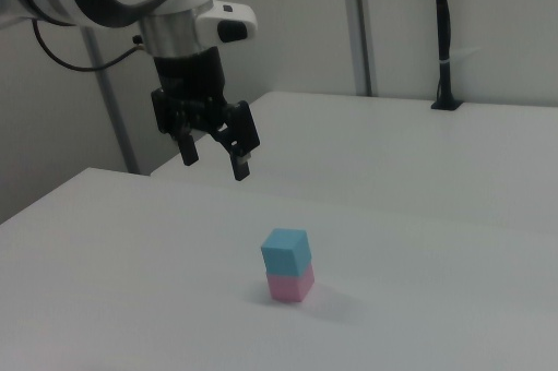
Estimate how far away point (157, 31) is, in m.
0.72
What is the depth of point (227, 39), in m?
0.75
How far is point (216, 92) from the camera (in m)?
0.79
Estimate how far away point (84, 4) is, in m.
0.62
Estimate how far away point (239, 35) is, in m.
0.75
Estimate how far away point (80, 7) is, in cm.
62.2
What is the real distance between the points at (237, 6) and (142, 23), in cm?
11.3
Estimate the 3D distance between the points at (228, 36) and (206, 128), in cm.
11.8
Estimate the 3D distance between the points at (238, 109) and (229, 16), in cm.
10.4
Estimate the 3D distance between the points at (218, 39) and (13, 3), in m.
0.21
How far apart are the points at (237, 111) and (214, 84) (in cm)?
4.2
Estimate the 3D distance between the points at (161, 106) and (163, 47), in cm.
12.4
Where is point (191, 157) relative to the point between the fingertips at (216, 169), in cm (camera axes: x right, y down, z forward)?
-3.7, -1.8, 1.6
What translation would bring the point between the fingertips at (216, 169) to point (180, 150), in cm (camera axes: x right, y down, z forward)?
-4.8, -2.6, 0.2
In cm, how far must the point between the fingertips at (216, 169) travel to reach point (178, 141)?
6.3
